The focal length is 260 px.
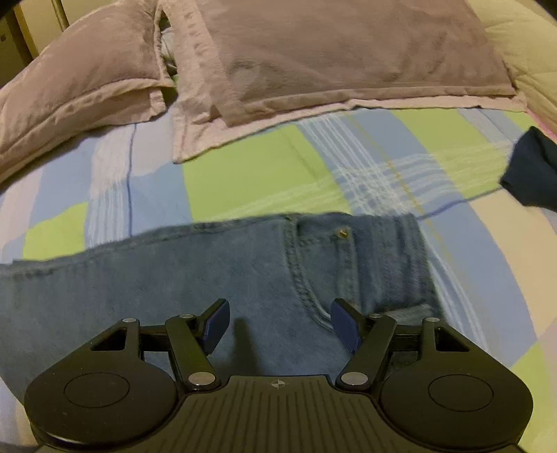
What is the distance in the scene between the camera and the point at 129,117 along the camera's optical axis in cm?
31.7

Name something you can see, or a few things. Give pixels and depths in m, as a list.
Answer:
- bedsheet (244, 167): 0.248 m

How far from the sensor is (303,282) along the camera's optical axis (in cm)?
18.1

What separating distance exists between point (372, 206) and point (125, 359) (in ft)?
0.698

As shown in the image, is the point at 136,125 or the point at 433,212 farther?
the point at 136,125

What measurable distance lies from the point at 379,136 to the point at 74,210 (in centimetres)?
38.0

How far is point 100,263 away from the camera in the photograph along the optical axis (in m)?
0.207

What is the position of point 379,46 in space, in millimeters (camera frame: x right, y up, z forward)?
(153, 290, 266)

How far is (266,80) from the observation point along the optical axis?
264 millimetres

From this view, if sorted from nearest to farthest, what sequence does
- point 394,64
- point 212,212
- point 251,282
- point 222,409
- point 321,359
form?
point 222,409 < point 321,359 < point 251,282 < point 212,212 < point 394,64

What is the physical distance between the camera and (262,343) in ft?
0.535

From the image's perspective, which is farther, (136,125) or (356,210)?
(136,125)

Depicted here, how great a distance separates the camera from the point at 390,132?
0.260 meters

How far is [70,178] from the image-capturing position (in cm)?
28.1

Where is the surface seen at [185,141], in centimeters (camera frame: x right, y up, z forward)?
(-10.5, 12.6, 27.8)

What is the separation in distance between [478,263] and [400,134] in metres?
0.172

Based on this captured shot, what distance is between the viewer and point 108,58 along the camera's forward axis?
26.0 centimetres

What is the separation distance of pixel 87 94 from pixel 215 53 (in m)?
0.221
